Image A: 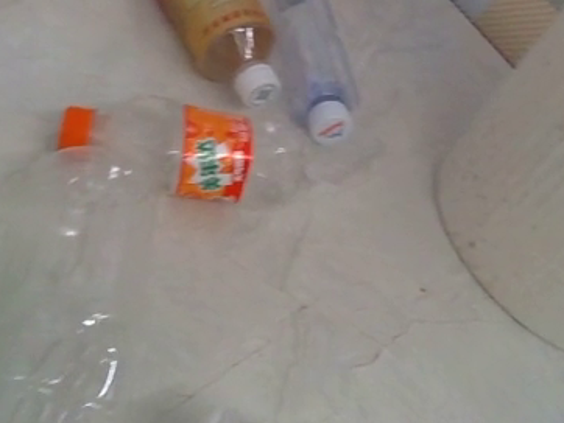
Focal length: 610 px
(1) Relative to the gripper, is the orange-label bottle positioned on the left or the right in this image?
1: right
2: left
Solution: 2
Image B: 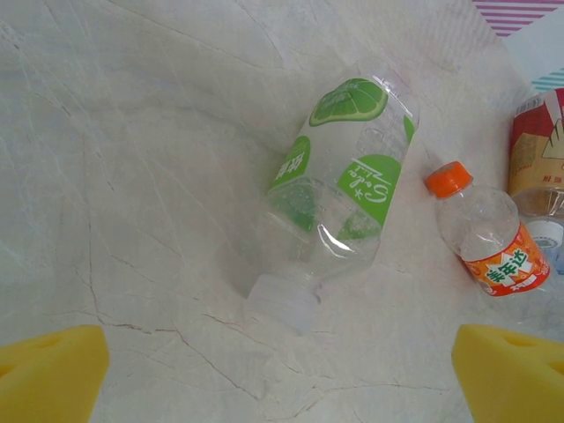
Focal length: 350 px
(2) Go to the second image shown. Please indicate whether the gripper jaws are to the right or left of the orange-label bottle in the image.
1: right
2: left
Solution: 2
